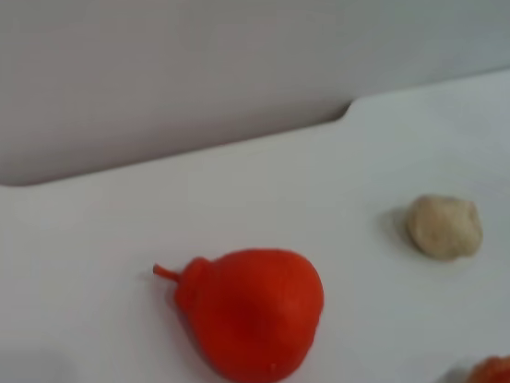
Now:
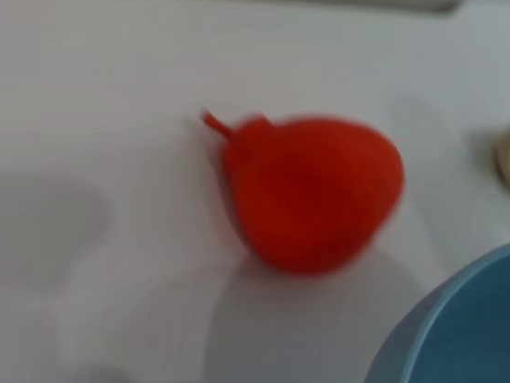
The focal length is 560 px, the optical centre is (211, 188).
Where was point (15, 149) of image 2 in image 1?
[8, 342]
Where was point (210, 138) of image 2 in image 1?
[165, 285]
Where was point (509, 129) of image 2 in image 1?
[410, 207]
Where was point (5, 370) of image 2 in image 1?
out of view
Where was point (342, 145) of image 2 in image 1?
[260, 274]
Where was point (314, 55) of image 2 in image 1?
[236, 188]
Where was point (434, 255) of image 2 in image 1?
[372, 331]
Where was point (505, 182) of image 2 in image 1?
[421, 250]
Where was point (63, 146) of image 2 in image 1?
[45, 327]
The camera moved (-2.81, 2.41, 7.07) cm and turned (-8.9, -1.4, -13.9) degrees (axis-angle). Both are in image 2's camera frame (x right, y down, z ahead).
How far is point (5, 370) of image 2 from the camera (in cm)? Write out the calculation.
Same point in image 1: out of view, so can't triangulate
Estimated depth ≈ 20.8 cm
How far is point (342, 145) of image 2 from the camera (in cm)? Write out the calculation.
Same point in image 1: (260, 274)
Lens distortion: small
With the camera's turn undone = (260, 274) rotated by (8.9, 1.4, 13.9) degrees = (262, 198)
Disparity in x = 262 - 342 = -80 px
Pixels from centre = 262 - 211 = 51 px
Depth = (focal length * move right - pixels from centre * move ahead) / disparity = (560 * (-2.81) - 51 * 7.07) / (-80) = (-1573.6 - 360.57) / (-80) = -1934.17 / (-80) = 24.2 cm
